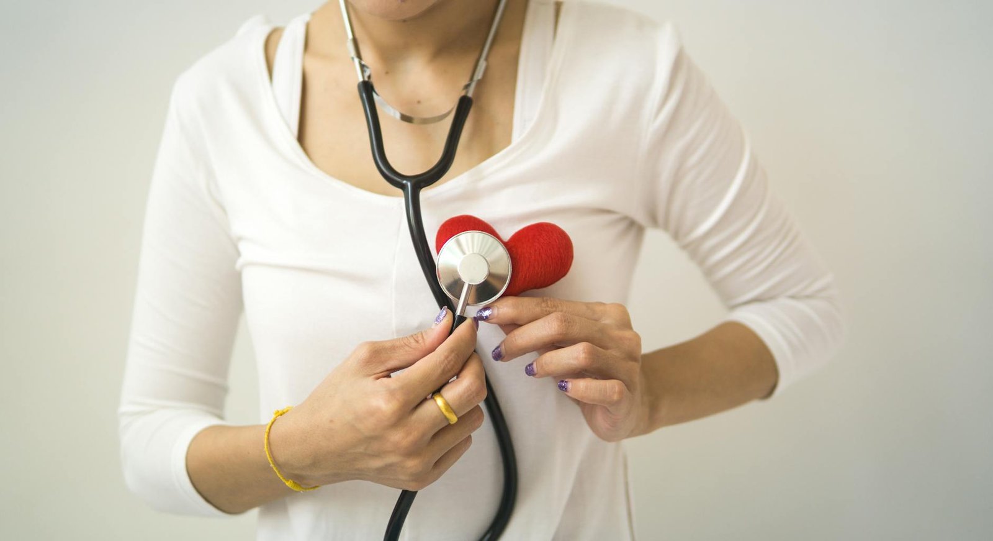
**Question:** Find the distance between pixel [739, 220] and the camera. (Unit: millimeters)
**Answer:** Pixel [739, 220] sits 662 millimeters from the camera.

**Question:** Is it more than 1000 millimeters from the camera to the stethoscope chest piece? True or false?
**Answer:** false

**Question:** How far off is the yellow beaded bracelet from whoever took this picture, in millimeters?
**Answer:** In this image, the depth of the yellow beaded bracelet is roughly 583 millimeters.

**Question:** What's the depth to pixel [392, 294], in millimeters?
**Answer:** The photo places pixel [392, 294] at a depth of 588 millimeters.

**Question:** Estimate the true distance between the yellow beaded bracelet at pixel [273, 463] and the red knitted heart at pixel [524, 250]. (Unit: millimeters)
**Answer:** distance from the yellow beaded bracelet at pixel [273, 463] to the red knitted heart at pixel [524, 250] is roughly 221 millimeters

